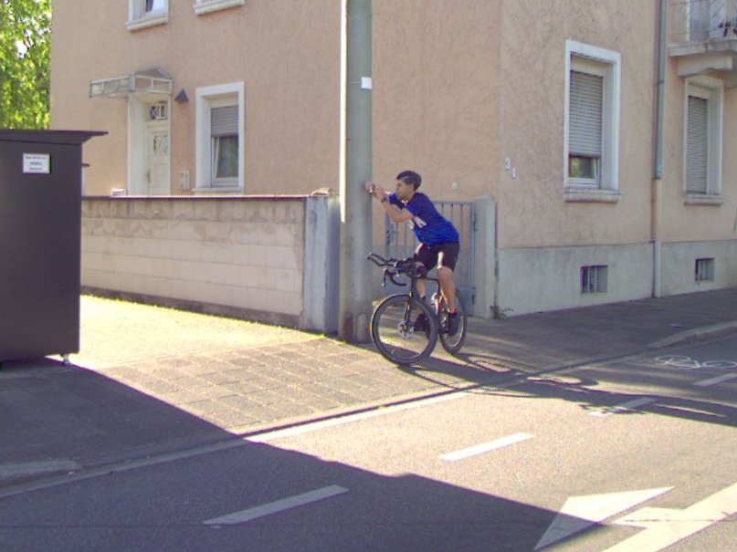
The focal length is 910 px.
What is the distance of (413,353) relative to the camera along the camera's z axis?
9010mm

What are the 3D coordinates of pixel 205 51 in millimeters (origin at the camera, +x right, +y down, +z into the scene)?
(-2983, -3982, 16274)

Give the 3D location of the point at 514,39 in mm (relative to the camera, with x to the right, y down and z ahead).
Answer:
(1923, -3092, 12664)

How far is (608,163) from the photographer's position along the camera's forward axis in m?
15.2

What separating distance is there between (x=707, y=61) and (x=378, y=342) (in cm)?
1009

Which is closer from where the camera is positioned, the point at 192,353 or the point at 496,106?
the point at 192,353

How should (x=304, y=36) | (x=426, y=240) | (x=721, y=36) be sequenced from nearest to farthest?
(x=426, y=240), (x=304, y=36), (x=721, y=36)

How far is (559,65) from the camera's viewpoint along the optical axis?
44.5 feet

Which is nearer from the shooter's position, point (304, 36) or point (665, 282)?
point (304, 36)

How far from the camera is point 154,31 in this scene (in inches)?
677

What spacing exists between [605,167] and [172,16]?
818 centimetres

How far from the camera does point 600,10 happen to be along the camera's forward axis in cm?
1440

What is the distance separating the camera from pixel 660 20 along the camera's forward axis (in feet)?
52.4

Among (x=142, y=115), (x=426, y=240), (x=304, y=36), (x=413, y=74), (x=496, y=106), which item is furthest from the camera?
(x=142, y=115)

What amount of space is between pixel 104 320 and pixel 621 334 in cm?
622

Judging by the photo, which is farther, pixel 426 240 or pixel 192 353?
pixel 426 240

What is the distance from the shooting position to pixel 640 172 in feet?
51.4

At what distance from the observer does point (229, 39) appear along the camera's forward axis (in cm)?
1583

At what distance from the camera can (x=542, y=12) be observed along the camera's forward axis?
1315 cm

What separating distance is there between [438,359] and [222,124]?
28.1 feet

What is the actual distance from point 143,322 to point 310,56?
246 inches

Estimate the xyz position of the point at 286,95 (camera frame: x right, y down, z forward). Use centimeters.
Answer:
(-139, -290, 1500)

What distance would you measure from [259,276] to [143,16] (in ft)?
29.0
